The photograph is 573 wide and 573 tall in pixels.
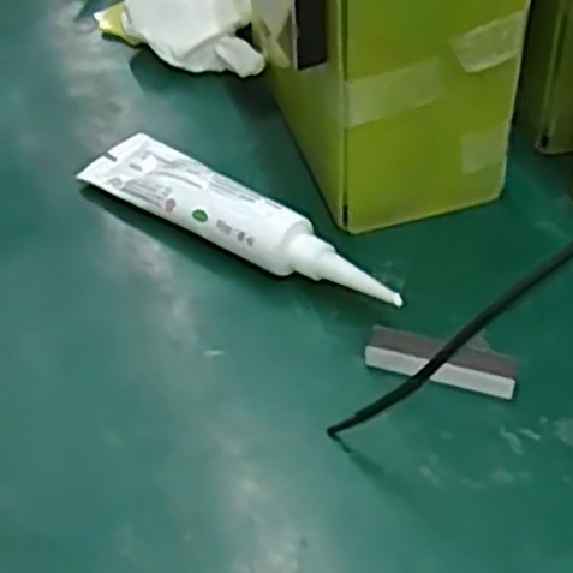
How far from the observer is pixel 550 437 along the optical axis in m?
0.331

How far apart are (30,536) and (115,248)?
0.130 meters

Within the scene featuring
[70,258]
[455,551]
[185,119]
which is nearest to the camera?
[455,551]

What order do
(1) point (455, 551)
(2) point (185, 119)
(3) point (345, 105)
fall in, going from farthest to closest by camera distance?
(2) point (185, 119)
(3) point (345, 105)
(1) point (455, 551)

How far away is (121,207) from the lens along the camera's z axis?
0.415m

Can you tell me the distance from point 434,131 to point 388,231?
2.01 inches

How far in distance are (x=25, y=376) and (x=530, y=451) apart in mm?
179

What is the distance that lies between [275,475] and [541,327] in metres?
0.115

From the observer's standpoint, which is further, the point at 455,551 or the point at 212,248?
the point at 212,248

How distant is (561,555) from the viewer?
30.2 centimetres

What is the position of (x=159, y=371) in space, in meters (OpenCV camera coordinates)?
(-0.047, 0.031, 0.351)

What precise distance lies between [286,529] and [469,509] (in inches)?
2.30

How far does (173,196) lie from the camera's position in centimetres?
39.8

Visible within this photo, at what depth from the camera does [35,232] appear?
0.406m

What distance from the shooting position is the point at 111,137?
450 mm

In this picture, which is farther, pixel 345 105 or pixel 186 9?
pixel 186 9

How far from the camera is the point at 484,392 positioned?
34.0 cm

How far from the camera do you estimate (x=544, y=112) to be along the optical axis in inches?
16.33

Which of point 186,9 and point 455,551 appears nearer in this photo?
point 455,551

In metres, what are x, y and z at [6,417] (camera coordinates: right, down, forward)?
(-0.099, 0.046, 0.338)

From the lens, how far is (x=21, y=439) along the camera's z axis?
0.332 metres

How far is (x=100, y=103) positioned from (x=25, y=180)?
6.3cm

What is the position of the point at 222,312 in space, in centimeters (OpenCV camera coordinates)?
(-2.5, 1.0, 37.6)
